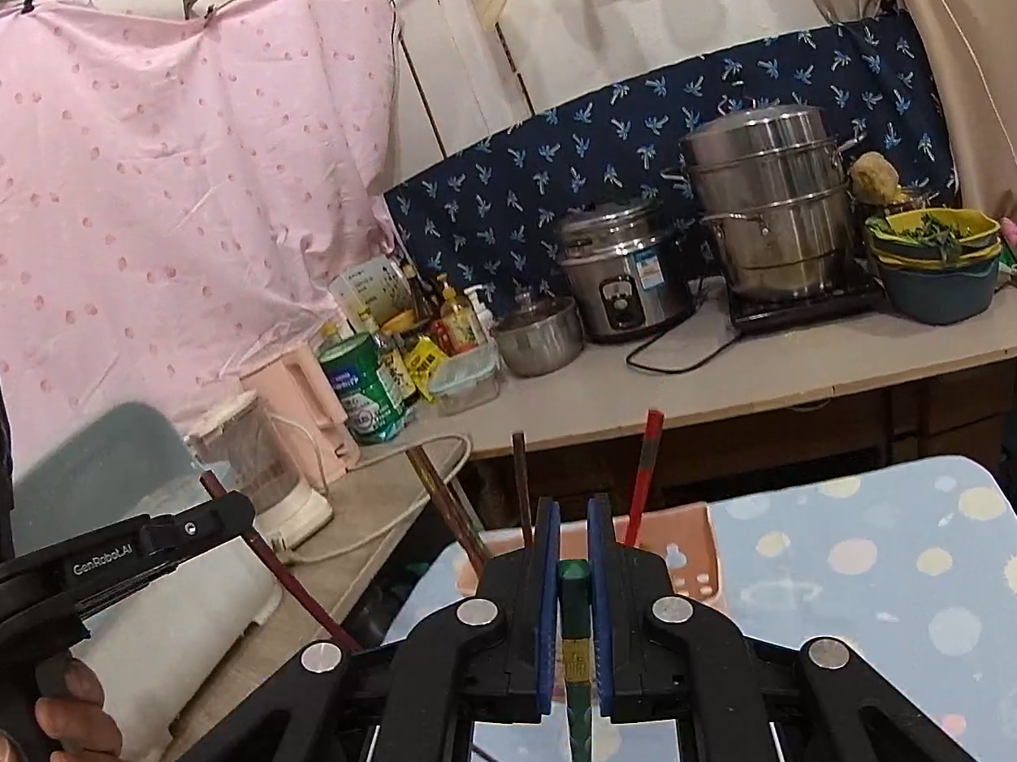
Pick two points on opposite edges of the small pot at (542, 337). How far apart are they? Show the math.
Real size ~ 17.3 cm
Edge pixels: (497, 344), (578, 317)
Apparent size = sqrt((578 - 497)**2 + (344 - 317)**2) = 85 px
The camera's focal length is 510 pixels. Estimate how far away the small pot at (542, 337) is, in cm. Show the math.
Distance from the camera = focal length * real size / apparent size = 510 * 17.3 / 85 = 103.8 cm
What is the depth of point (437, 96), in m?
1.212
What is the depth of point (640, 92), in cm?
100.5
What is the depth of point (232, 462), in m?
0.637
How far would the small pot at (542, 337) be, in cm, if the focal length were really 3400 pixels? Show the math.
Distance from the camera = focal length * real size / apparent size = 3400 * 17.3 / 85 = 692.0 cm
